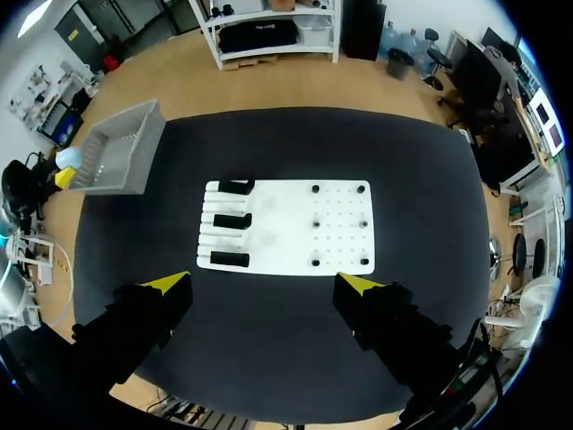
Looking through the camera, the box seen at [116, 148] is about 41.2 cm away.
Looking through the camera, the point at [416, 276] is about 28.5 cm away.
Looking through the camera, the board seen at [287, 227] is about 31.7 cm away.
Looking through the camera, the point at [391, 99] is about 128.1 cm away.
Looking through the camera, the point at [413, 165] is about 33.6 cm away.
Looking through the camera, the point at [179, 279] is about 8.9 cm away.
